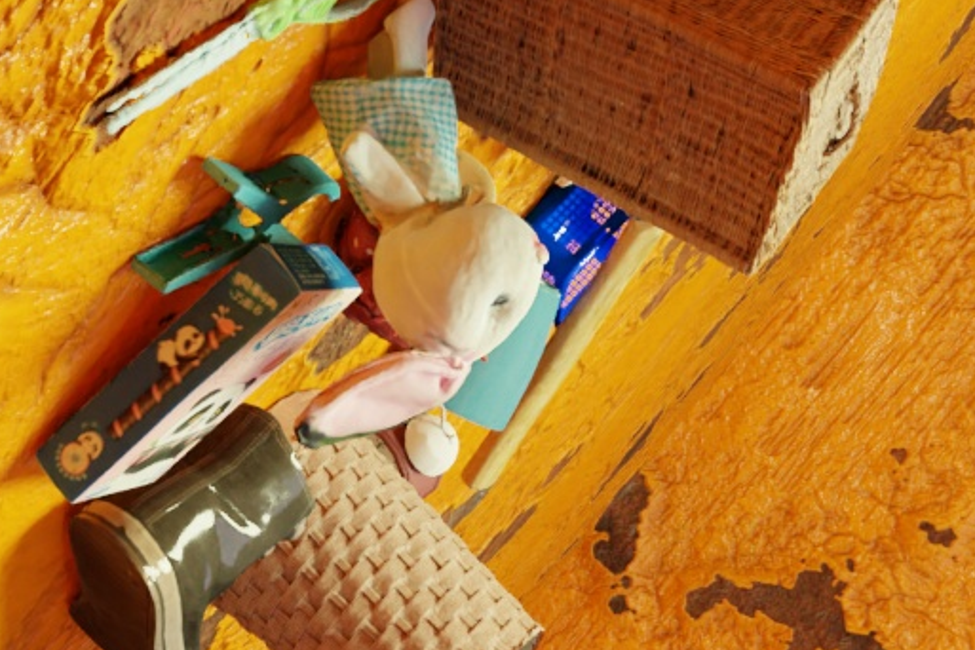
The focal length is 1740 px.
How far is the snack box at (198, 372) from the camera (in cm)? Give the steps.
Opposite edges: (64, 498), (329, 247)
True span ≈ 17.4 cm
Span in the image = √((329 − 64)² + (498 − 247)²) = 365 px
Depth = focal length × true span / span in the image = 1740 × 17.4 / 365 = 82.9 cm
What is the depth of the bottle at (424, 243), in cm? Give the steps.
Opposite edges: (459, 148), (459, 362)
True span ≈ 11.4 cm
Span in the image = 362 − 148 = 214 px
Depth = focal length × true span / span in the image = 1740 × 11.4 / 214 = 92.7 cm
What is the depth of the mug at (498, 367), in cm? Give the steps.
Opposite edges: (557, 291), (462, 419)
True span ≈ 11.1 cm
Span in the image = √((557 − 462)² + (419 − 291)²) = 159 px
Depth = focal length × true span / span in the image = 1740 × 11.1 / 159 = 121.5 cm
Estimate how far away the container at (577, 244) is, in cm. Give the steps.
Opposite edges: (625, 212), (555, 321)
True span ≈ 9.4 cm
Span in the image = √((625 − 555)² + (321 − 212)²) = 130 px
Depth = focal length × true span / span in the image = 1740 × 9.4 / 130 = 125.8 cm
